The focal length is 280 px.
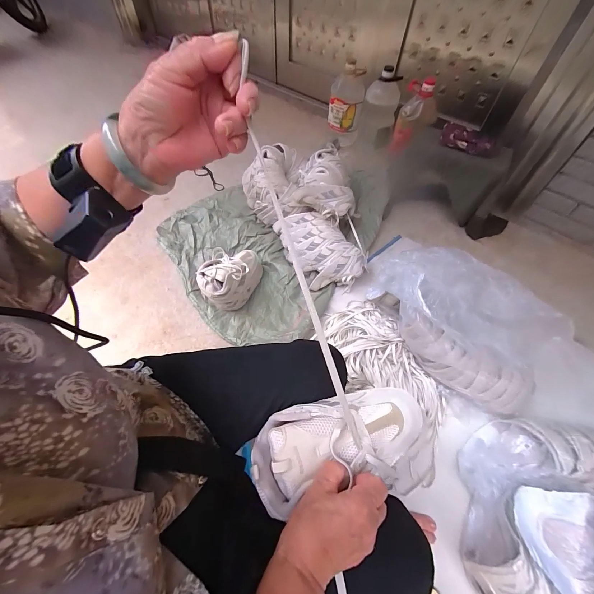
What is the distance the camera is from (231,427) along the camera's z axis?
387 mm

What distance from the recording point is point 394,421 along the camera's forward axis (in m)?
0.344

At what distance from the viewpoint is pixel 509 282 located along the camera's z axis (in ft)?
2.435

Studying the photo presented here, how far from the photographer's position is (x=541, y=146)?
41.74 inches

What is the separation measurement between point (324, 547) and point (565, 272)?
51.10 inches

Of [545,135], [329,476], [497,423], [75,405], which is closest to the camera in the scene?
[75,405]

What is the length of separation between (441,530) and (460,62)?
1647 mm

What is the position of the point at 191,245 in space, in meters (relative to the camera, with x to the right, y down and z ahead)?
(-0.400, -0.195, 1.062)

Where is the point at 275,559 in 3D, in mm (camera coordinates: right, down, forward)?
(-18, 222, 236)

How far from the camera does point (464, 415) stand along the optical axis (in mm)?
741

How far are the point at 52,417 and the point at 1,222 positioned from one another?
0.619 ft

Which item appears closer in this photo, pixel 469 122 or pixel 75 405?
pixel 75 405

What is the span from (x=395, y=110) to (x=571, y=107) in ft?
2.005

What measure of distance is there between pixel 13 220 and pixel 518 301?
0.942m

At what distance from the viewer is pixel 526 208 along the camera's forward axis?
1.141m

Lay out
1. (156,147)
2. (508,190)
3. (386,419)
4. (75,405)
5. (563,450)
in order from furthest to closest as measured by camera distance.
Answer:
(508,190) > (563,450) > (386,419) > (156,147) > (75,405)

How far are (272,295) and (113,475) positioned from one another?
2.587 feet

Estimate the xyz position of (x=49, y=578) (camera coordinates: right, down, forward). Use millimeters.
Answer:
(-124, 140, 139)

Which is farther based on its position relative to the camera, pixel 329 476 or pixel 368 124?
pixel 368 124

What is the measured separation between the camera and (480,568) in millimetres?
522

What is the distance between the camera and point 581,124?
3.093 ft

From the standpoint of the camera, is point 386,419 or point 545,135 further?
point 545,135

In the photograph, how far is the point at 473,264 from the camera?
73.0cm
